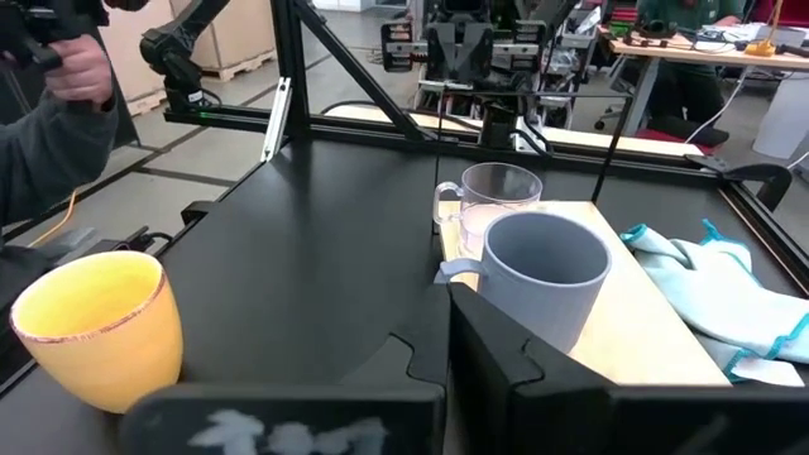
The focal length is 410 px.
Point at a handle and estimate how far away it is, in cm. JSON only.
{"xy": [462, 266], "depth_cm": 27.9}
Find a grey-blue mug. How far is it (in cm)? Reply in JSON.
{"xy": [546, 260], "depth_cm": 31.8}
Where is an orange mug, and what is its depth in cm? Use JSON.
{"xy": [94, 314], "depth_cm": 29.8}
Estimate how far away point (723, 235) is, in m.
0.53
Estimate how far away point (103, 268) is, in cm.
29.7
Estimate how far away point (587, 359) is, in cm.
31.5
